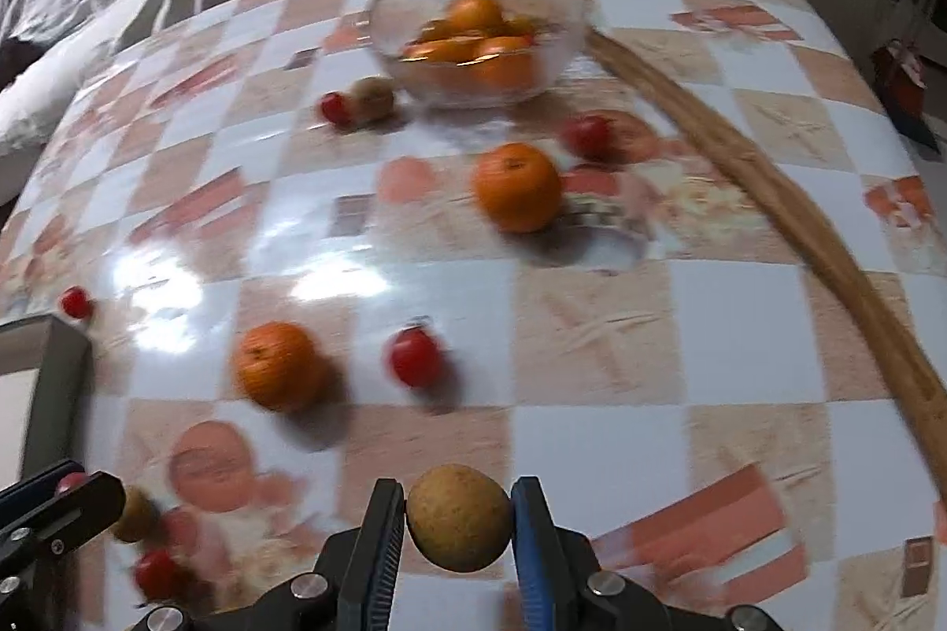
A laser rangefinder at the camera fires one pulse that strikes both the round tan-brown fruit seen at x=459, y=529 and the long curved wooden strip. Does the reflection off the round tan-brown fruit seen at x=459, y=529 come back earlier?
yes
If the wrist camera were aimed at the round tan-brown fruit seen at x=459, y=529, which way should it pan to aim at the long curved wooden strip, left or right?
right
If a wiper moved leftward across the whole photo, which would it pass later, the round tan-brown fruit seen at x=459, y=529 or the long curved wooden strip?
the round tan-brown fruit
